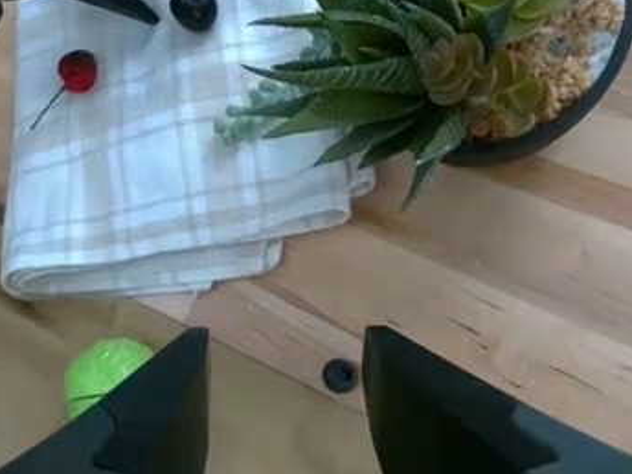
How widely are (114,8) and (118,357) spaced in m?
0.181

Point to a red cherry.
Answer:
[76,72]

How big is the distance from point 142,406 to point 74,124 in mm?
295

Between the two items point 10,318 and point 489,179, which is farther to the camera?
point 10,318

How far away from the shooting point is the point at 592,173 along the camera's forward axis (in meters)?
0.270

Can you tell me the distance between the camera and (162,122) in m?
0.310

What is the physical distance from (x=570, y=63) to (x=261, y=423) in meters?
0.196

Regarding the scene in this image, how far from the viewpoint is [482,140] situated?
234 millimetres

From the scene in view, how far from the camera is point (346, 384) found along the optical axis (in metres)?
0.271

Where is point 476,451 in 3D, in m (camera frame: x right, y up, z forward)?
(0.017, -0.024, 0.068)

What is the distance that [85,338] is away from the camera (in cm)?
31.0

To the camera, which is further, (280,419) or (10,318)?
(10,318)

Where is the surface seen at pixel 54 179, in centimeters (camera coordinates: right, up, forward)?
(-14.7, 3.3, 32.1)

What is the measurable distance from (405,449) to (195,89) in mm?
259

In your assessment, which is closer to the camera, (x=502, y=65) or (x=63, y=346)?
(x=502, y=65)

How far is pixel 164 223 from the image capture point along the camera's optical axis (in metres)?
0.296

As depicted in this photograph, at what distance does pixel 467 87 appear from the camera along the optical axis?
7.62 inches

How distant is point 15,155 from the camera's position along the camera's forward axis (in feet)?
1.097
